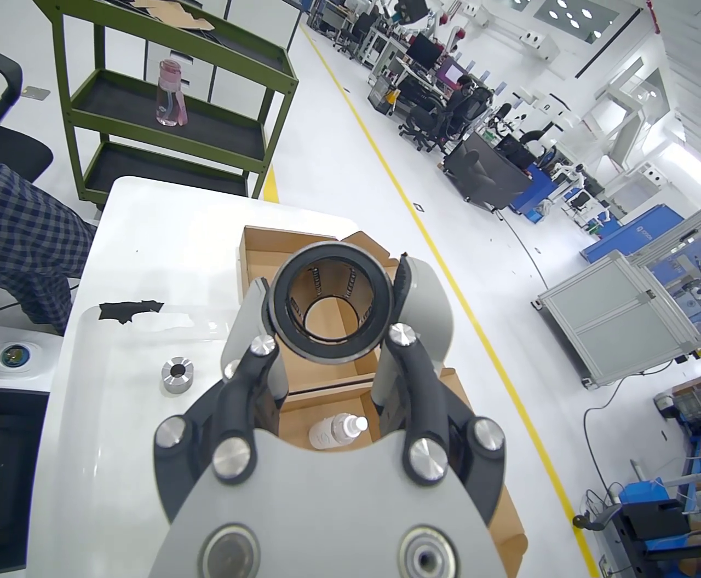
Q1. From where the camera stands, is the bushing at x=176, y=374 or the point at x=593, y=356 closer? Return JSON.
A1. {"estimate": "bushing at x=176, y=374"}

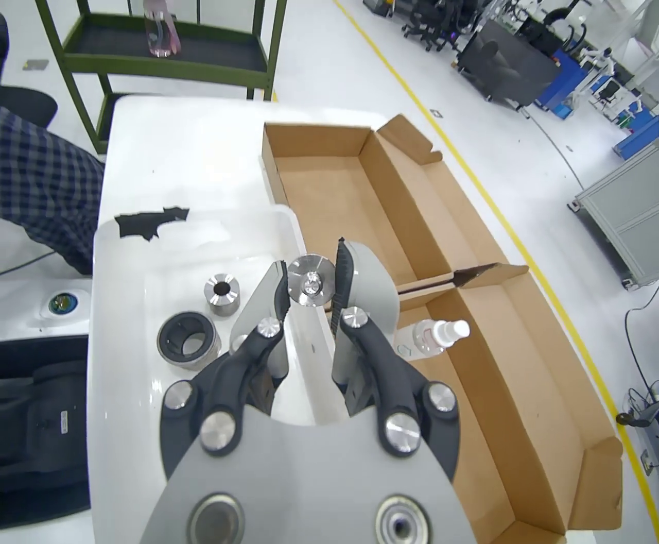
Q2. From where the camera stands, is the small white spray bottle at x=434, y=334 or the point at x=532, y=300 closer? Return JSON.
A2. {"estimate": "small white spray bottle at x=434, y=334"}

